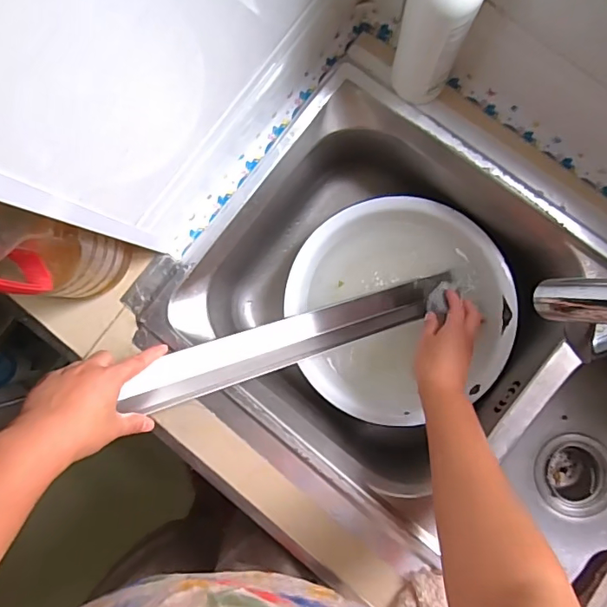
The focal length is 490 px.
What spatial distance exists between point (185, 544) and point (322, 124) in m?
0.649

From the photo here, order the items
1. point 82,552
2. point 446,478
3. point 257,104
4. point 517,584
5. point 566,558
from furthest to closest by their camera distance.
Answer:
1. point 82,552
2. point 566,558
3. point 257,104
4. point 446,478
5. point 517,584

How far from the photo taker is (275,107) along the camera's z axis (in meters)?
0.556

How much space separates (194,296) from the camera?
1.896ft

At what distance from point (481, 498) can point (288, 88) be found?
46.4 centimetres

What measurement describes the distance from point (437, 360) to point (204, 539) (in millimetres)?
476

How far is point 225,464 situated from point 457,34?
49.8 centimetres

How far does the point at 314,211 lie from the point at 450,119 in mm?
236

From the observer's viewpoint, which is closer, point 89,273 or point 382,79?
point 89,273

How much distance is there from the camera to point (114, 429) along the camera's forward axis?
451 mm

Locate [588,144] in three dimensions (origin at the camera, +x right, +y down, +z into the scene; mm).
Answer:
(309, -174, 528)

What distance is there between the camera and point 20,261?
44.6 centimetres

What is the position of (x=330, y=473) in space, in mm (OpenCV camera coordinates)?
(29, 184, 550)

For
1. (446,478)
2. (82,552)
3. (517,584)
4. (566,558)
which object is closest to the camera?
(517,584)

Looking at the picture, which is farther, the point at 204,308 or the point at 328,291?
the point at 328,291

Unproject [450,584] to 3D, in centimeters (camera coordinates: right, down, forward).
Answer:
(12.2, 23.4, 42.9)

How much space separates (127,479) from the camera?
1318mm

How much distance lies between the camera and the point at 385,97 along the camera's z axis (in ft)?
1.834

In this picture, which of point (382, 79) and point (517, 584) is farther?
point (382, 79)

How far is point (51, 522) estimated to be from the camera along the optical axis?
1.239 meters

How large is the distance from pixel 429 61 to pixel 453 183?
188 millimetres

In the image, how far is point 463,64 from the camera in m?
0.543

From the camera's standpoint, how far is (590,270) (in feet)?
1.803
